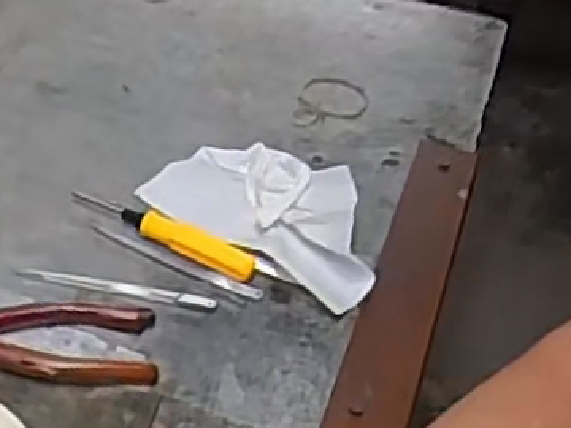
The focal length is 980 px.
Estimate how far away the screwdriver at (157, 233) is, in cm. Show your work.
Edges: (76, 192), (253, 277)
True size parallel to the image plane ≈ 11.3 cm
Size in pixels = √((253 − 76)² + (277 − 192)²) = 196 px
Depth = focal length × true size / size in pixels = 980 × 11.3 / 196 = 56.5 cm
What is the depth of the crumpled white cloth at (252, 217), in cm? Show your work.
Edges: (161, 168), (371, 288)
True size parallel to the image plane ≈ 14.3 cm
Size in pixels = √((371 − 161)² + (288 − 168)²) = 242 px
Depth = focal length × true size / size in pixels = 980 × 14.3 / 242 = 57.9 cm
